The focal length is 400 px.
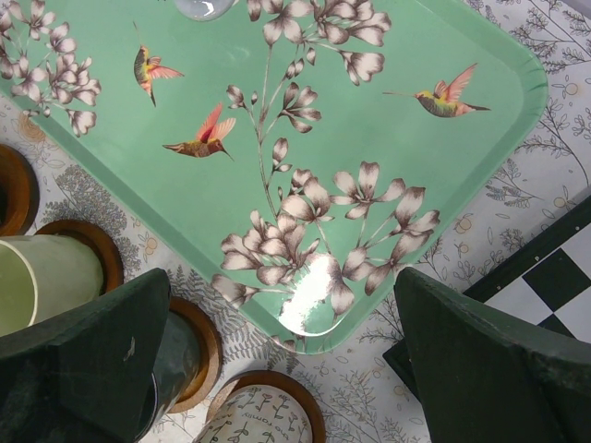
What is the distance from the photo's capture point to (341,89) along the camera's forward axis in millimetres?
345

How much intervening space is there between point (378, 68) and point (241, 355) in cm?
28.2

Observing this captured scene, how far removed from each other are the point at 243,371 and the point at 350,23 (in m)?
0.324

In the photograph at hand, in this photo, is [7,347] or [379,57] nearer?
[7,347]

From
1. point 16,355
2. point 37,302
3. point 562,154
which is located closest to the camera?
point 16,355

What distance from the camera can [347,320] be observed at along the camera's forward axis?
0.340 m

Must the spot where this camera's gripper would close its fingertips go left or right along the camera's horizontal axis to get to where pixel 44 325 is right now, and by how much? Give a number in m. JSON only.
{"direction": "left", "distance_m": 0.053}

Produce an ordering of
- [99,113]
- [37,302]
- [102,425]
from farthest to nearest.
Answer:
[99,113]
[37,302]
[102,425]

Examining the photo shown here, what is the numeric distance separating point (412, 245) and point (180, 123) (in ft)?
0.772

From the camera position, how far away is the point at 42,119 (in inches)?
15.17

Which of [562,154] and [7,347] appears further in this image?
[562,154]

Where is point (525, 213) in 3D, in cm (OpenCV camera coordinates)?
(18.6, -0.6, 32.6)

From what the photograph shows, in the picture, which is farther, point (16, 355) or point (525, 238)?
point (525, 238)

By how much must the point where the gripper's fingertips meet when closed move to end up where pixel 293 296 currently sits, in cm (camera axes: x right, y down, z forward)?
(0.3, 4.7, 20.5)

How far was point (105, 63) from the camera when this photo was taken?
382 millimetres

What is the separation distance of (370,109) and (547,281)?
19.3 centimetres

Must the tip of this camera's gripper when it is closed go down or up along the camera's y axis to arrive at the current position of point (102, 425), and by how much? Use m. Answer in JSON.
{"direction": "down", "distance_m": 0.029}

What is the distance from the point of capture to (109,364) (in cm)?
9.7

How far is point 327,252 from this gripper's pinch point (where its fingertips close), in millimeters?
202

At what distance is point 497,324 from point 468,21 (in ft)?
1.026

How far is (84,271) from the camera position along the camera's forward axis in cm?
34.8

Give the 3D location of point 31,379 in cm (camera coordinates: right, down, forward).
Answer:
(-4.6, 2.7, 6.7)

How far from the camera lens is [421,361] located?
0.400 feet

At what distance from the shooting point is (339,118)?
1.133 ft

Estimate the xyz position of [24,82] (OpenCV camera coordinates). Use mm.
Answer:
(-277, -142, 398)

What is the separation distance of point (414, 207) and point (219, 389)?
0.241m

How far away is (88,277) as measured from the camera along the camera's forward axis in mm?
352
